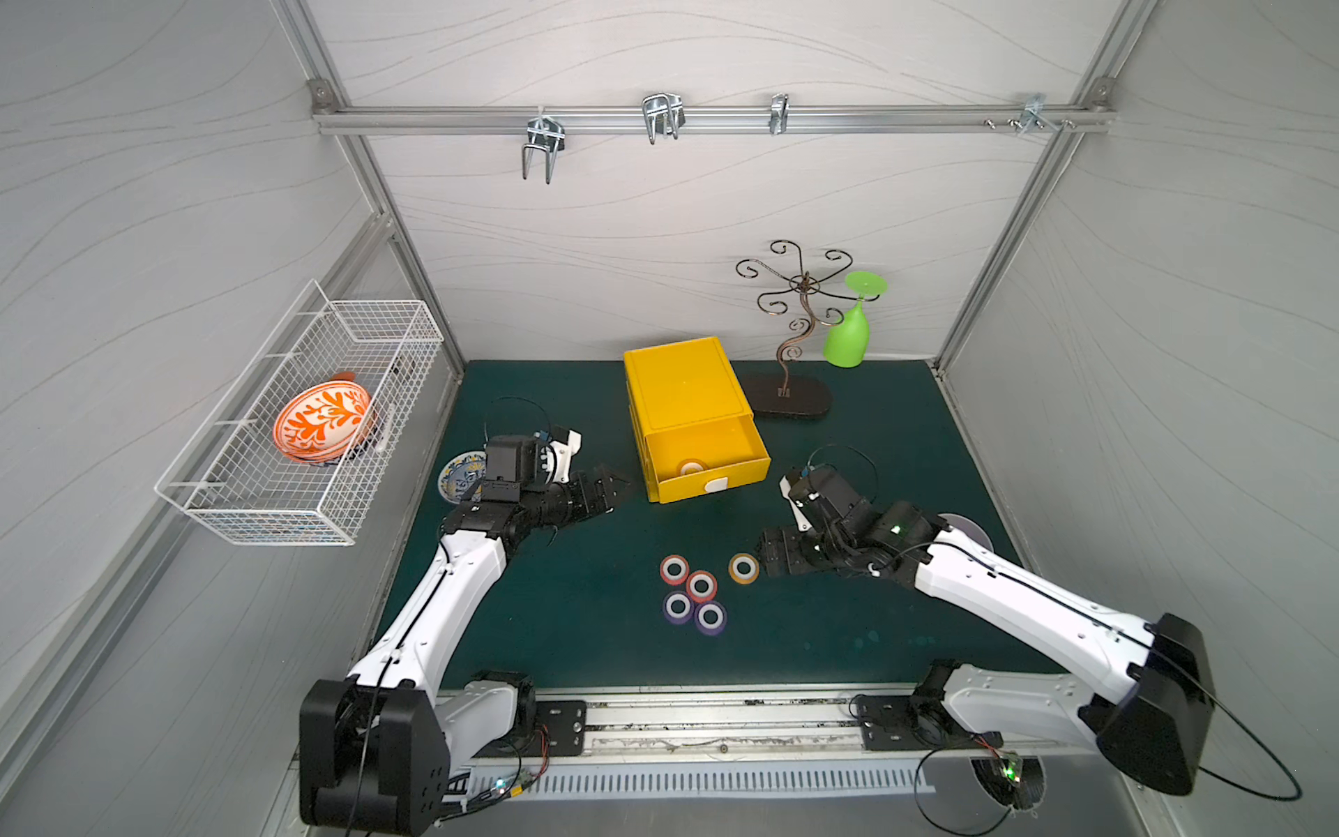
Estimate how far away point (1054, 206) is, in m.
0.916
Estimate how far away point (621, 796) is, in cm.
70.2
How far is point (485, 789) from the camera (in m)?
0.698
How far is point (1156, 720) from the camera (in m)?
0.390
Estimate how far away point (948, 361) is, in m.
1.246
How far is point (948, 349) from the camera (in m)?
1.225
